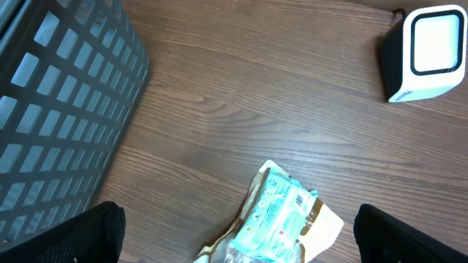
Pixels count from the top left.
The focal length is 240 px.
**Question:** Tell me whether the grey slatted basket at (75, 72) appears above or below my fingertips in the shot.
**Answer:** above

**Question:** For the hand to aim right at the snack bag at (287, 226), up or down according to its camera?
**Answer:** down

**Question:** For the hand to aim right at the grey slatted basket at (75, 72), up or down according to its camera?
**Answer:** up

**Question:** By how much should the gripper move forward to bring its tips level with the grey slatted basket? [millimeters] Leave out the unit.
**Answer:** 163

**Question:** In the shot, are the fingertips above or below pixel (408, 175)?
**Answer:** below

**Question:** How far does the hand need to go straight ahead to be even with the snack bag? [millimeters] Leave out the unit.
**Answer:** 171

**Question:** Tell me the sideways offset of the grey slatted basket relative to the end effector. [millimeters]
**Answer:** left 157

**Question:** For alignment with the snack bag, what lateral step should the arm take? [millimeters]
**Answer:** right 73

